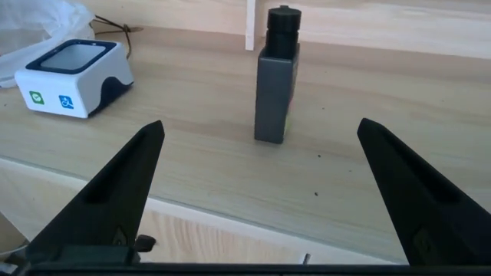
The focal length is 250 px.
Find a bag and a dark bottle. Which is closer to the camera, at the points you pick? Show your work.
Bag: at (40, 22), depth ≈ 54.8 cm
Dark bottle: at (278, 56), depth ≈ 23.4 cm
Depths: 23.4 < 54.8
Closer to the camera: dark bottle
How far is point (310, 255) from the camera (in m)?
0.209
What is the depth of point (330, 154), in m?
0.280
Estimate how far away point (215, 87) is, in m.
0.402
